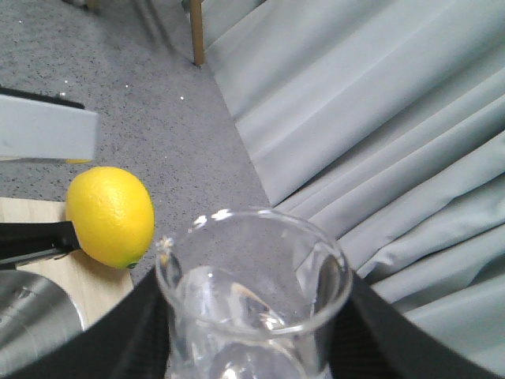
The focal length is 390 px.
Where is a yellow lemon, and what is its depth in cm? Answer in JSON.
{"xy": [109, 204], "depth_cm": 29.3}
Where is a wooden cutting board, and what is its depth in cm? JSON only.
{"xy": [95, 286], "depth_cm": 31.2}
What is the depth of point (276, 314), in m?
0.131
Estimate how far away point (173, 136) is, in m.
0.552
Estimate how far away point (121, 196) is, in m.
0.300
